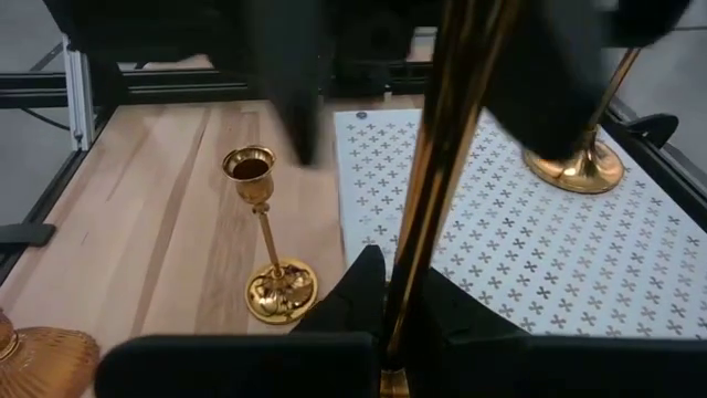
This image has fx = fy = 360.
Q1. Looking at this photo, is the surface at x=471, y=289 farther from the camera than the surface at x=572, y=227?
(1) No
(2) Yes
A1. 1

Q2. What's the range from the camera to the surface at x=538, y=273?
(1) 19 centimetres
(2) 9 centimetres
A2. 1

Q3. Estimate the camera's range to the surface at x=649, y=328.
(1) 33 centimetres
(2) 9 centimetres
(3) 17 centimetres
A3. 3

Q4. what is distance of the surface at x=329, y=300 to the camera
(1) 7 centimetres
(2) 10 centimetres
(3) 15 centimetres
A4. 1

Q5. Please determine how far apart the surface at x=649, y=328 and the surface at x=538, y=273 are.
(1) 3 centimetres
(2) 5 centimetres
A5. 2

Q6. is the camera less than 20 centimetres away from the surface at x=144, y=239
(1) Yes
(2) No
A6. 2

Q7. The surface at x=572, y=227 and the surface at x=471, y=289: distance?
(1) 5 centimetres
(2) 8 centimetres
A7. 2

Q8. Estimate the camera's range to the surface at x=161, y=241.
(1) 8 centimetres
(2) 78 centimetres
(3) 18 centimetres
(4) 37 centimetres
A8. 4

